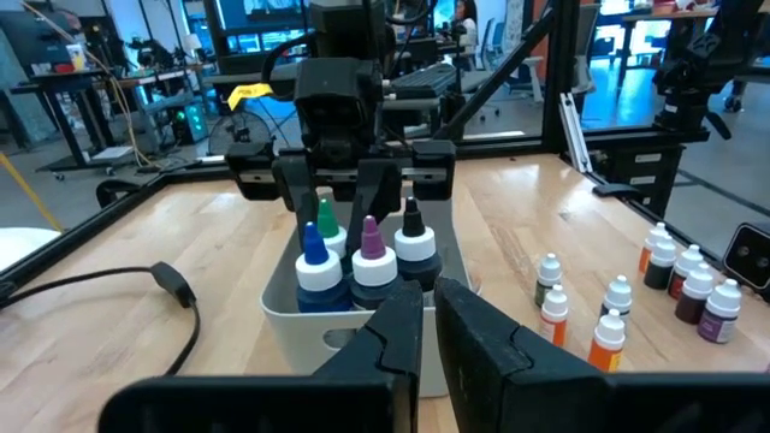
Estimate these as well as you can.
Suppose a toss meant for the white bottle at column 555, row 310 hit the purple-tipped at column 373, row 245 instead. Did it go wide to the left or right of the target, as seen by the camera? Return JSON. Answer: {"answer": "left"}
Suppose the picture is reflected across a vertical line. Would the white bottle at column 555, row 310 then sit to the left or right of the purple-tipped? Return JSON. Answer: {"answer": "left"}
